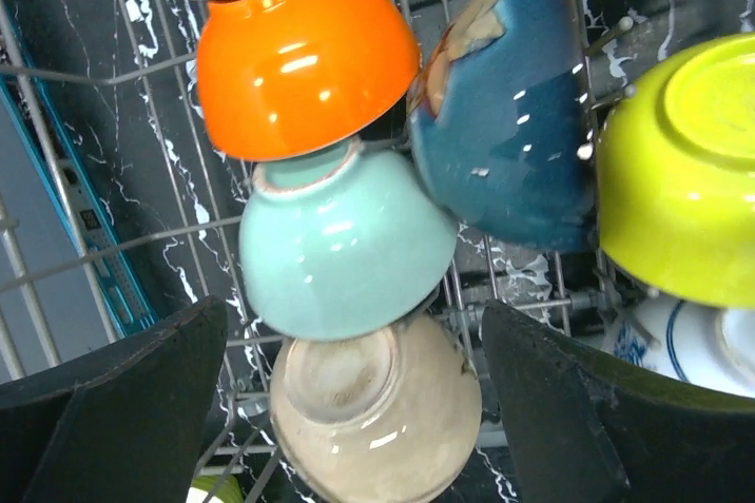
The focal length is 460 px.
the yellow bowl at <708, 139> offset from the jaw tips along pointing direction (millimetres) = 45
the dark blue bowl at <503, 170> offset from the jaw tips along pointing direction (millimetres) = 44
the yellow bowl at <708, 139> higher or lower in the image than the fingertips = higher
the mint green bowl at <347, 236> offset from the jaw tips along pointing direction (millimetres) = 53
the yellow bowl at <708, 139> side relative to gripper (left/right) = right
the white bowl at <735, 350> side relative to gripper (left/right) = right
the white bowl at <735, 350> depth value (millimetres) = 172
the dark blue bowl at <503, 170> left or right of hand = right
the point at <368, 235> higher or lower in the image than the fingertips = higher
